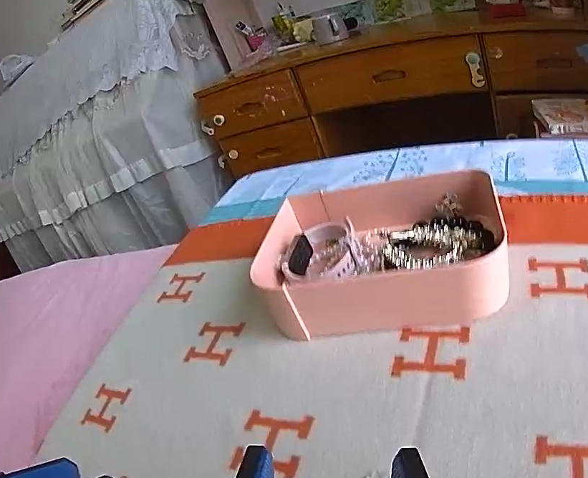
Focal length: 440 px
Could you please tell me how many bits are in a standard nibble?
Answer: Four bits
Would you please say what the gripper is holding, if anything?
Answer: The gripper does not appear to be holding anything.
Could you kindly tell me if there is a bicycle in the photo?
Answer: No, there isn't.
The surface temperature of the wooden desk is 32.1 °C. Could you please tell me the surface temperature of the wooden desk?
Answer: The surface temperature of the wooden desk is 32.1 °C.
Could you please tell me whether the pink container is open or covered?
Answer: It is open.
Can you tell me which is farther away, the pink tray at (398, 300) or the wooden desk at (405, 78)?
Answer: The wooden desk
